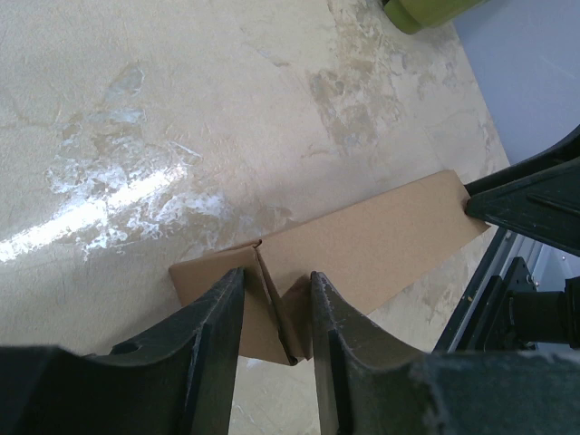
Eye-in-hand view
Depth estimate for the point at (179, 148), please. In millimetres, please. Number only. 225
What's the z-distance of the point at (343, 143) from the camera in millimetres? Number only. 327
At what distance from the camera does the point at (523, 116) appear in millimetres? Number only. 591
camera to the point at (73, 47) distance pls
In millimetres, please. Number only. 195
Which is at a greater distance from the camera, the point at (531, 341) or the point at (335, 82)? point at (531, 341)
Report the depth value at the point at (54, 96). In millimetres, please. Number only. 185
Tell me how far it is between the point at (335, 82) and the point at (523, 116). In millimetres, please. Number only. 432
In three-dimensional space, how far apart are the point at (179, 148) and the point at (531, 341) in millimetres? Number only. 470
